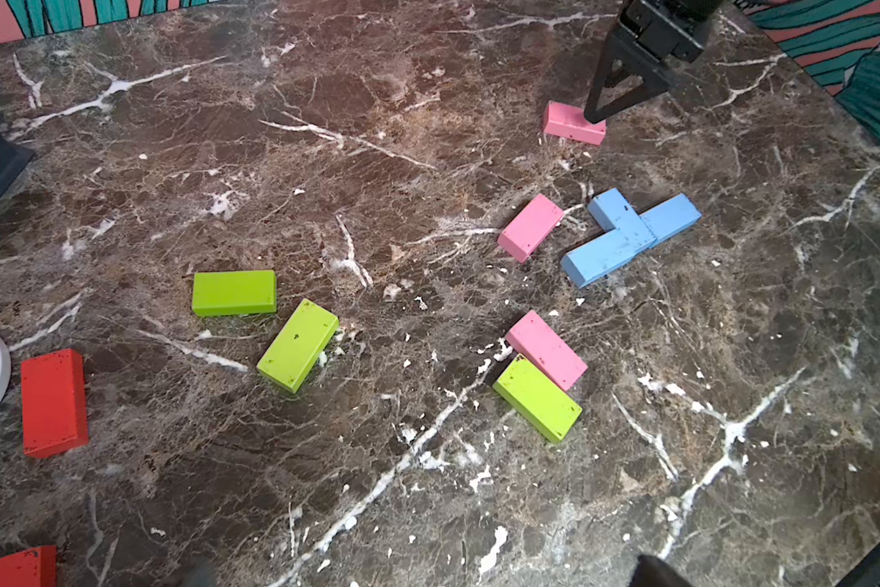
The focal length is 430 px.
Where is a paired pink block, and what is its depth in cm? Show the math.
Position in the image: (535, 341)
Opposite edges: (517, 322), (576, 381)
Apparent size = sqrt((576 - 517)^2 + (381 - 322)^2) = 83 px
Actual size: about 6.1 cm
Distance from the camera = focal length * actual size / apparent size = 430 * 6.1 / 83 = 31.6 cm
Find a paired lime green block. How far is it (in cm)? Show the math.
Position in the image: (530, 391)
Opposite edges: (506, 369), (569, 428)
Apparent size = sqrt((569 - 506)^2 + (428 - 369)^2) = 86 px
Actual size: about 6.0 cm
Distance from the camera = focal length * actual size / apparent size = 430 * 6.0 / 86 = 30.0 cm
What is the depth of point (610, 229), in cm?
39.5
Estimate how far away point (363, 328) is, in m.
0.337
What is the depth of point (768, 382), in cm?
36.3
